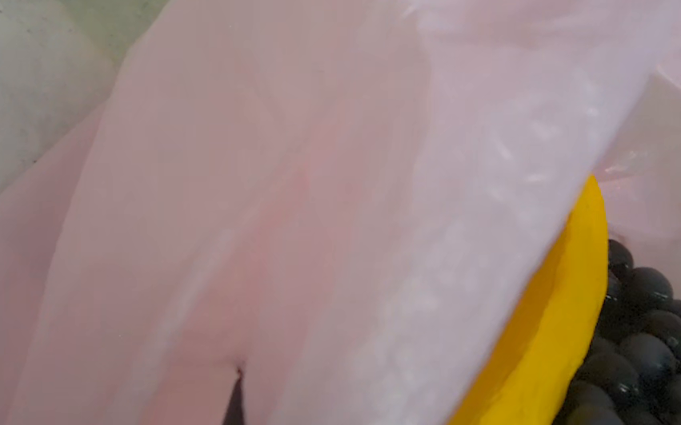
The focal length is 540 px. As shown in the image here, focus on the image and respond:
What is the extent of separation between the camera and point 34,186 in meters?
0.131

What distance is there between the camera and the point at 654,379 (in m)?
0.224

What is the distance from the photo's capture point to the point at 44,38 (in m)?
0.138

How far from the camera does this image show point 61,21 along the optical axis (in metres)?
0.142

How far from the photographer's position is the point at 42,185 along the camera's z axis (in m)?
0.132

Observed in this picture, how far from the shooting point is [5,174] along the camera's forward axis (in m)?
0.129

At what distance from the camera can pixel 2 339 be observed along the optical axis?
12.5 centimetres

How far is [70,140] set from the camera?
5.43 inches
